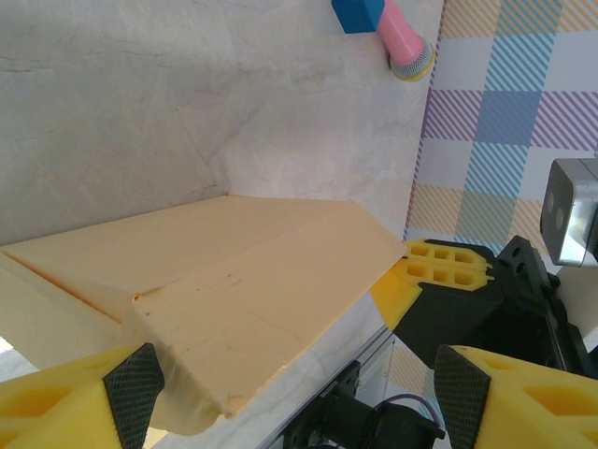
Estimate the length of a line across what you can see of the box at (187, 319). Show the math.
Actual span ≈ 15.1 cm
Endpoints: (25, 357), (380, 275)
Apparent span = √((380 − 25)² + (357 − 275)²) = 364 px
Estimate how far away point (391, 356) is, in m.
0.784
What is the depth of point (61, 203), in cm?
17.5
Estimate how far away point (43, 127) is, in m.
0.162
